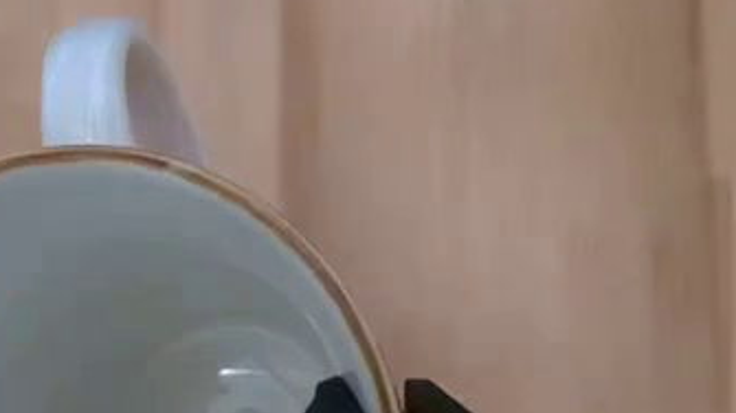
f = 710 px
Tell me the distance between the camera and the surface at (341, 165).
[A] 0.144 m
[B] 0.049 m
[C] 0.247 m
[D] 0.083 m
[C] 0.247 m
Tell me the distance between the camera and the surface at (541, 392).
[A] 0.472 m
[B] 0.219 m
[B] 0.219 m
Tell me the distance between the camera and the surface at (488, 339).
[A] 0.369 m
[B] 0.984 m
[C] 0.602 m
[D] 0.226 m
[D] 0.226 m
